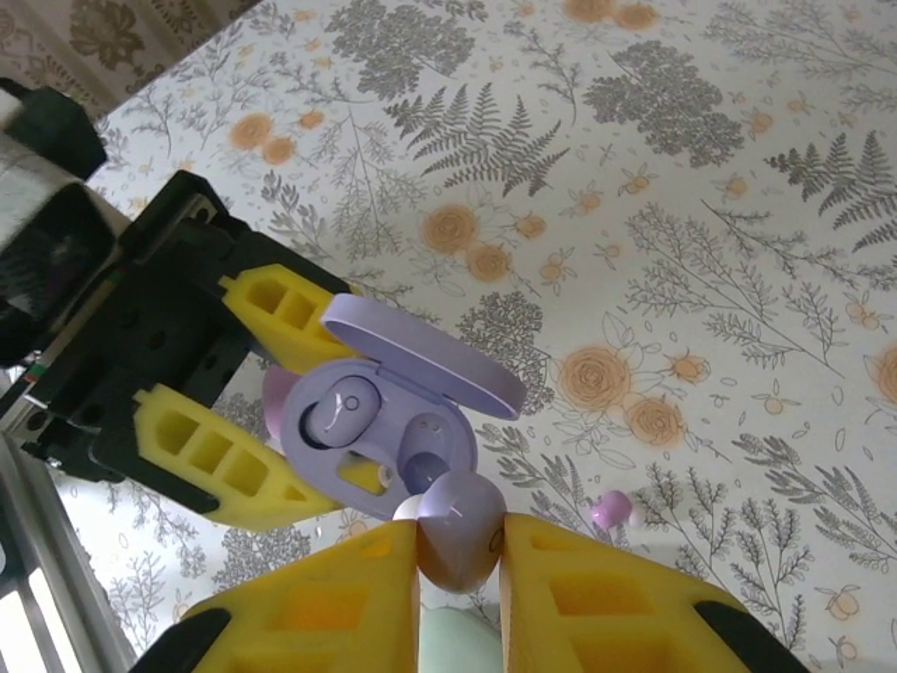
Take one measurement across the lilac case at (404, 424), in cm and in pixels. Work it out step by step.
Real size ≈ 5.6 cm
Opposite edges: (308, 373), (475, 461)
Size in pixels = sqrt((475 - 308)^2 + (461 - 373)^2) = 189 px
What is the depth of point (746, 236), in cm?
34.5
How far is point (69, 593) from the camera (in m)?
0.339
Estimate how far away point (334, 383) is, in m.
0.159
